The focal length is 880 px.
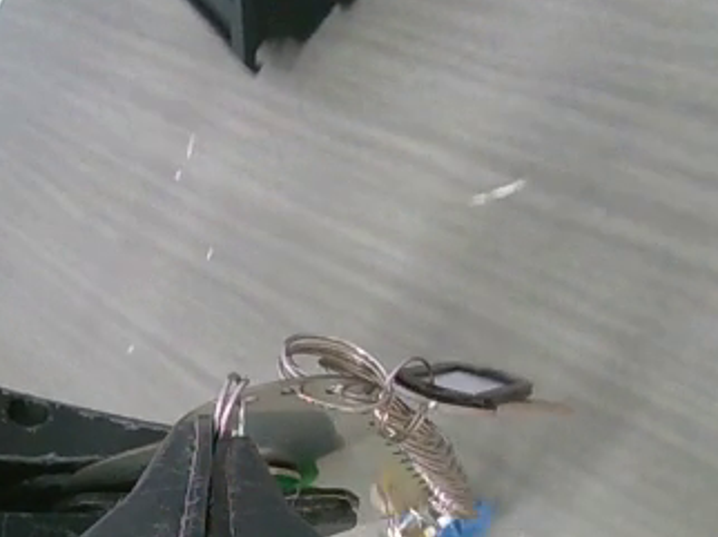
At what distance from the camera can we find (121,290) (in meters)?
0.490

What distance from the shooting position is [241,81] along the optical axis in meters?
0.478

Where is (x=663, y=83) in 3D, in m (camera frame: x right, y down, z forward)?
(0.116, -0.070, 0.365)

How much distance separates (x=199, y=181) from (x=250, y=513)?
1.281 ft

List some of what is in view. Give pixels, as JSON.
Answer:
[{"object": "blue key", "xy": [469, 524]}, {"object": "pale tag", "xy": [458, 388]}]

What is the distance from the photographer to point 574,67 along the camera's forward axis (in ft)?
1.263

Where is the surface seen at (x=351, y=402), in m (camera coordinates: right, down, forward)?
(-0.002, 0.030, 0.194)

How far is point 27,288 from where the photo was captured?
1.747 feet

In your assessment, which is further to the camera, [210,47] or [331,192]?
[210,47]

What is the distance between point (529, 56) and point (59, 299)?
11.83 inches

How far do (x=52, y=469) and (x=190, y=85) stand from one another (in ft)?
1.155

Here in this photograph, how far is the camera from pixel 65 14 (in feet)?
1.874

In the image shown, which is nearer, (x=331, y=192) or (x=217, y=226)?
(x=331, y=192)

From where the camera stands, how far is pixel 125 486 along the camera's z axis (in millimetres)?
188

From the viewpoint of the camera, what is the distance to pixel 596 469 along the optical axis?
1.123 ft

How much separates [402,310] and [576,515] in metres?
0.114

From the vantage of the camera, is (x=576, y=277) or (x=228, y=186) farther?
(x=228, y=186)

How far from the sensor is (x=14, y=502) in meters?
0.178
